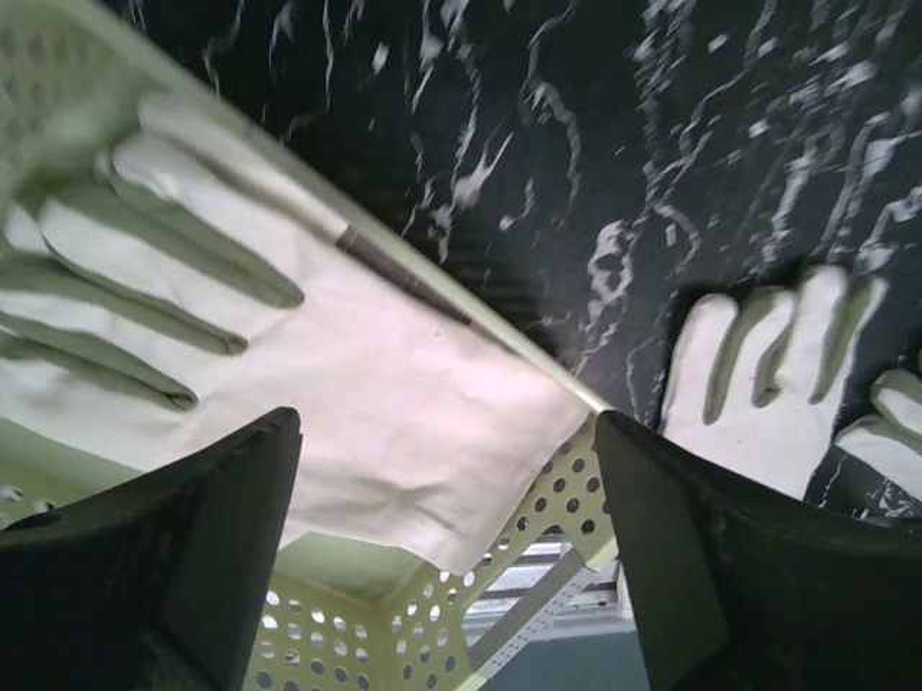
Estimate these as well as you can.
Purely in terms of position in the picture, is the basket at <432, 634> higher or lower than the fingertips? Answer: lower
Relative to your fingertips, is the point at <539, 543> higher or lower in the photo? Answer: lower
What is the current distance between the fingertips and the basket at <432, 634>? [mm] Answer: 199
